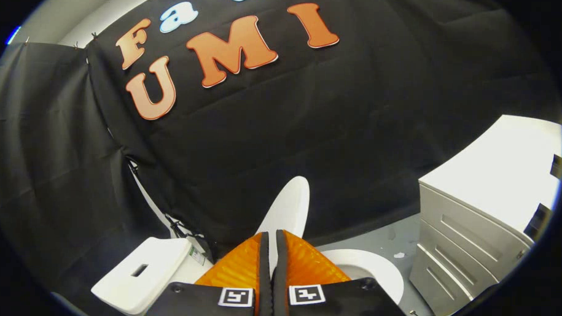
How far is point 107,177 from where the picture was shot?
801mm

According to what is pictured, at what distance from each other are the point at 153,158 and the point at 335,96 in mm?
1083

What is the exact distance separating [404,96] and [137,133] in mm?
1477

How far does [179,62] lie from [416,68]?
119.8cm

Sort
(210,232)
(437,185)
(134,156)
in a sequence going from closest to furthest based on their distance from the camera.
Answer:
(437,185) → (134,156) → (210,232)

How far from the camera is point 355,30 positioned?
71.9cm

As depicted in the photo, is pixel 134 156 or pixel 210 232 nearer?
pixel 134 156

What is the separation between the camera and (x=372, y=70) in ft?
2.55

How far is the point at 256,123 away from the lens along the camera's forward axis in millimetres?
880

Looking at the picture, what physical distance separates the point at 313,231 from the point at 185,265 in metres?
0.78

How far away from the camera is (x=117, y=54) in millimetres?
769

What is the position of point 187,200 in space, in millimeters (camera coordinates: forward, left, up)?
(1160, 591, -319)

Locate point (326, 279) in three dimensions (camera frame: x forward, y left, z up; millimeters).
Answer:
(82, -23, -70)

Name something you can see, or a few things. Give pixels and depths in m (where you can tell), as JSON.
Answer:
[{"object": "toilet lid", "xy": [290, 207]}, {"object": "black cloth wall", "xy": [352, 126], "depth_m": 0.862}]

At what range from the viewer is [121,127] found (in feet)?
3.03

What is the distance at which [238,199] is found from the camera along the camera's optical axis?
3.429 ft

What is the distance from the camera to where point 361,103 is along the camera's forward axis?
0.83 meters

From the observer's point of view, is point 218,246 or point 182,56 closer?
point 182,56
